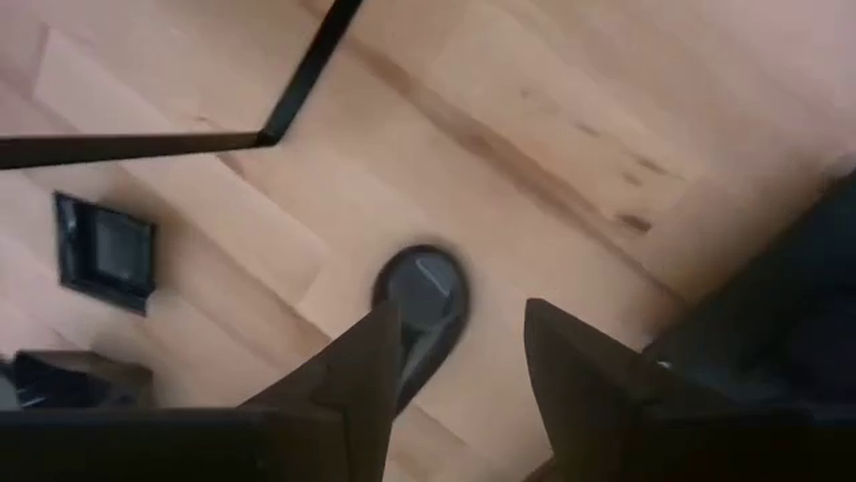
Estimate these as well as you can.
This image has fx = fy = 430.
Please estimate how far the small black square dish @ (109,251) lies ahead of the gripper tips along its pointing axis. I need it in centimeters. 13.8 centimeters
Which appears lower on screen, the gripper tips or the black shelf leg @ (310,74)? the gripper tips
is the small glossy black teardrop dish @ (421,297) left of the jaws yes
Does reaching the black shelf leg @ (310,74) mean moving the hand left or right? left
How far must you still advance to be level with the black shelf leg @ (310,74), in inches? 4.9 inches
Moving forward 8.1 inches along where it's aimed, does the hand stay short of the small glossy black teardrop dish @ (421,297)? no
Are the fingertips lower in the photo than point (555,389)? no
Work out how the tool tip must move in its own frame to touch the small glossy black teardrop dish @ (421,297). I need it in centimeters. left by 1.2 centimeters, down by 4.7 centimeters, forward by 10.1 centimeters
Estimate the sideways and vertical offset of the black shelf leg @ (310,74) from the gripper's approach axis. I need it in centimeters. left by 6.5 centimeters, up by 5.9 centimeters
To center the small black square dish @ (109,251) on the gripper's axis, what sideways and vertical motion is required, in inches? left by 7.7 inches, down by 1.4 inches
